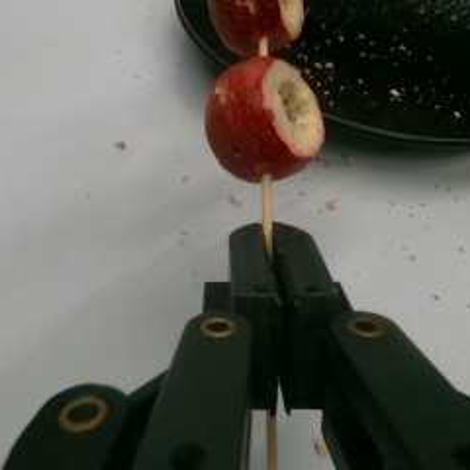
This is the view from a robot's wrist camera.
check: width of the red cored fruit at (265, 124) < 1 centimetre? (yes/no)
No

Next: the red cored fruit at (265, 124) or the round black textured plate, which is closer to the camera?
The red cored fruit

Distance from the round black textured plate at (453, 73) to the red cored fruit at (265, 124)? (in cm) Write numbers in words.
Eighteen centimetres

